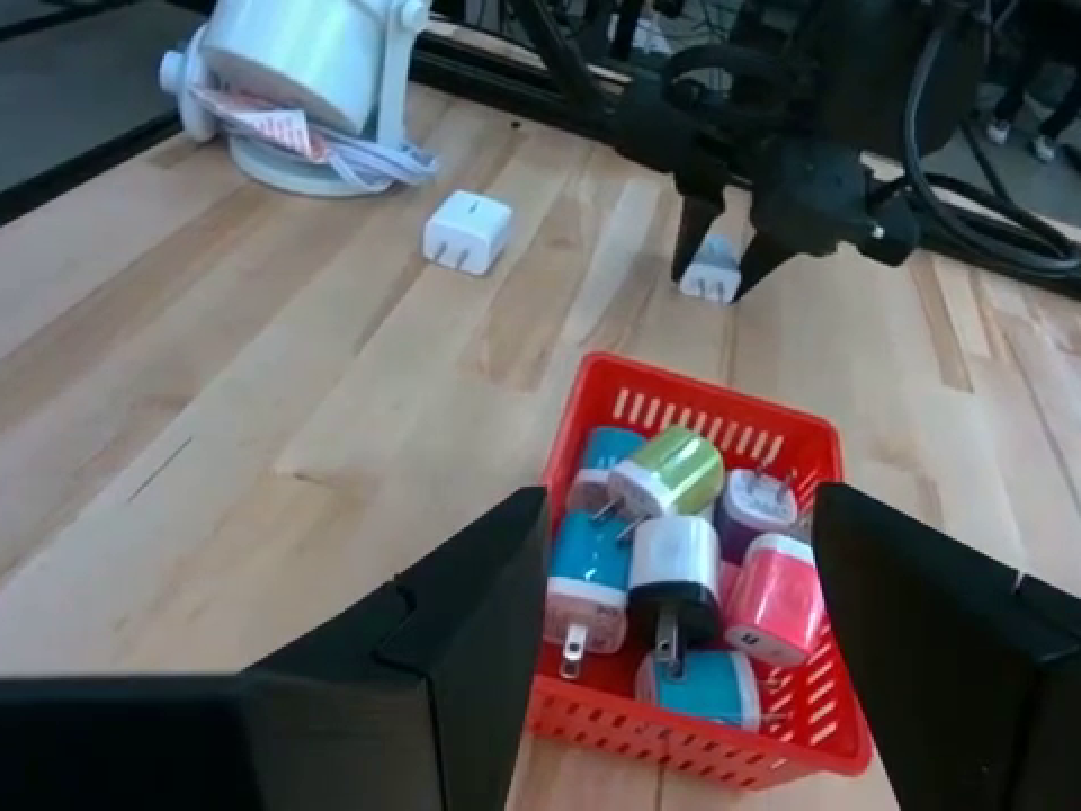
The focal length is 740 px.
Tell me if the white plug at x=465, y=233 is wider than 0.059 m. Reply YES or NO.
NO.
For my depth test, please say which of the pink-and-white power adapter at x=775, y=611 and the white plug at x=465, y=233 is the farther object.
The white plug.
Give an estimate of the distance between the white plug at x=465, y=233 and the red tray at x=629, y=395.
0.168 m.
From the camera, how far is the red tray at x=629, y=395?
0.314 m.
